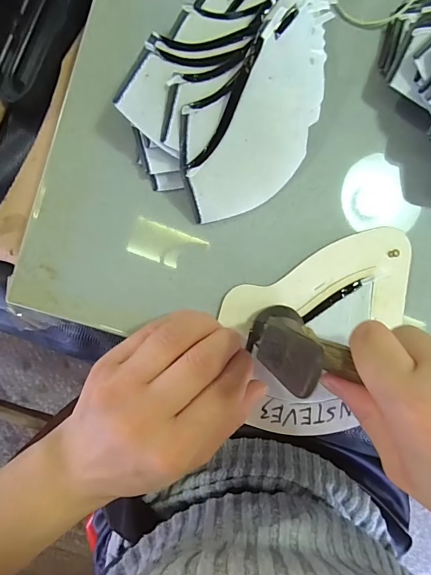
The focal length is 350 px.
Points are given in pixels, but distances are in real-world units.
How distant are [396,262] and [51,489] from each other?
0.777ft

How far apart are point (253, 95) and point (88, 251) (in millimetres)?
127

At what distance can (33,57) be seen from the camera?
0.248 m

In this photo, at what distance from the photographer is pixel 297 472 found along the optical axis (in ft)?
1.053

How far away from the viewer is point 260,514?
258 mm

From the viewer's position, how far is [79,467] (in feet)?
0.621

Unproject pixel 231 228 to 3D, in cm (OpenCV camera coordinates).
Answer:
(1.0, -3.6, 21.7)

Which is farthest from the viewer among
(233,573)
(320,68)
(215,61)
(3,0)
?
(3,0)

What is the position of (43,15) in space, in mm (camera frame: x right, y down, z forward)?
(-118, -186, 244)

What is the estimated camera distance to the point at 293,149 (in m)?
0.209

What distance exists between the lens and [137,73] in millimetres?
183

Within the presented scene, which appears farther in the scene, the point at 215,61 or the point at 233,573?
the point at 215,61

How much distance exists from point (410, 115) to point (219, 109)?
0.126 meters

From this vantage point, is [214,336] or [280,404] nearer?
[214,336]

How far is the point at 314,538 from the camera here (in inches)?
9.36

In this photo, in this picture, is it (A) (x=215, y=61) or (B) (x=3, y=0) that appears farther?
(B) (x=3, y=0)

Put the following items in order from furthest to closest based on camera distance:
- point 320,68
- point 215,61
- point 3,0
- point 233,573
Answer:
1. point 3,0
2. point 320,68
3. point 215,61
4. point 233,573

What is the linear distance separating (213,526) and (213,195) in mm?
231

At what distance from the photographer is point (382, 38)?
219mm

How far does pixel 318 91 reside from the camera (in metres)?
0.208

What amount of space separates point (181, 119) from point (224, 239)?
7.0 centimetres

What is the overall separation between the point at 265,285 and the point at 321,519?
18.2 cm

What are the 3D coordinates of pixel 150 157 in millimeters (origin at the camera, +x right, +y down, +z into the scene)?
(-38, -76, 206)
